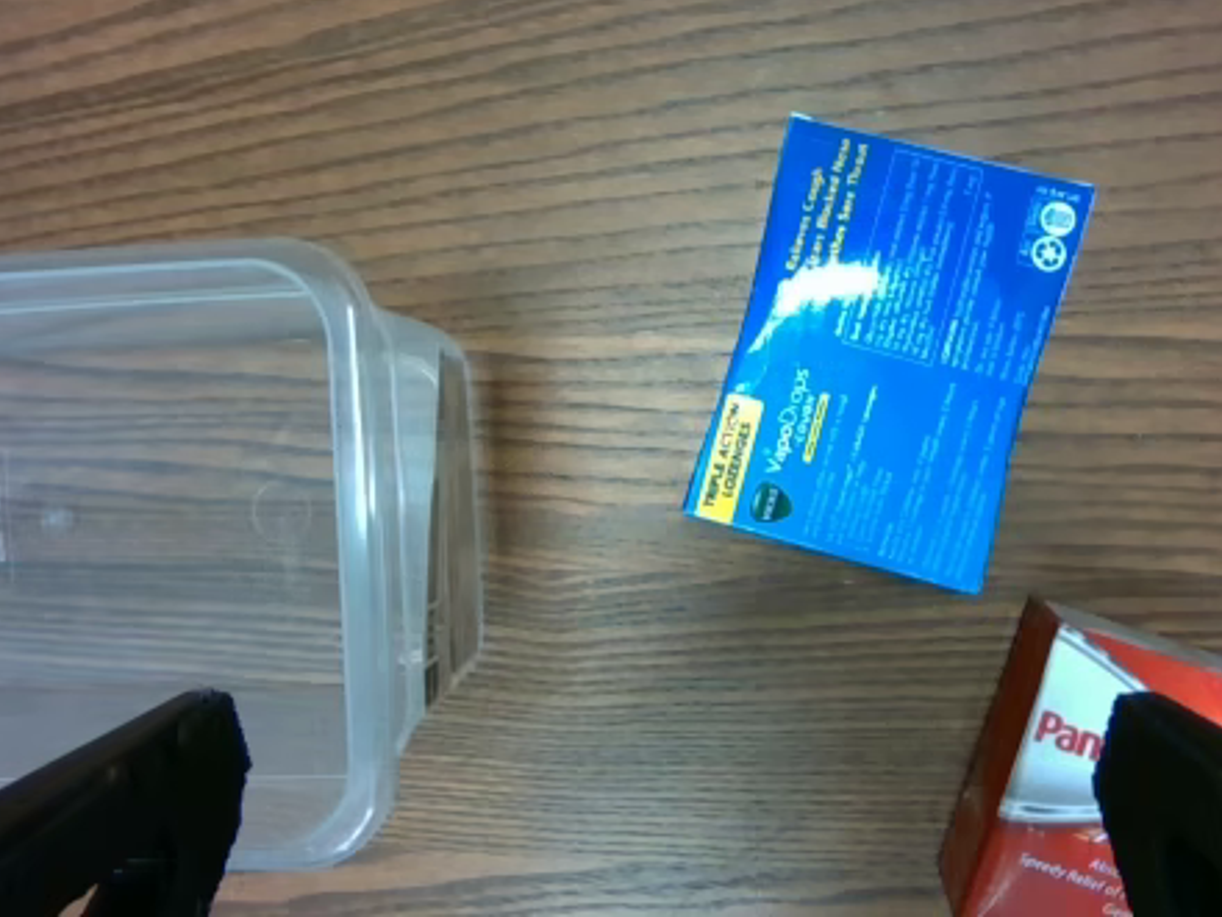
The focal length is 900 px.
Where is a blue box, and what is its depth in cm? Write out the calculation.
Location: (923, 237)
Endpoints: (833, 554), (943, 154)
Size in the image = √((943 − 833)² + (554 − 154)²) = 415 px
Real size ≈ 11.0 cm
Depth = focal length × real size ÷ size in the image = 900 × 11.0 ÷ 415 = 23.9 cm
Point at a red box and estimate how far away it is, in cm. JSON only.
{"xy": [1028, 848], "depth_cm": 23.2}
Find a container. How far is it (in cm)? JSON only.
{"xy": [126, 496], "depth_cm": 30.1}
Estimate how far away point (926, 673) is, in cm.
26.6
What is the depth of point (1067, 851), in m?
0.230
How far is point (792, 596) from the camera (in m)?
0.272
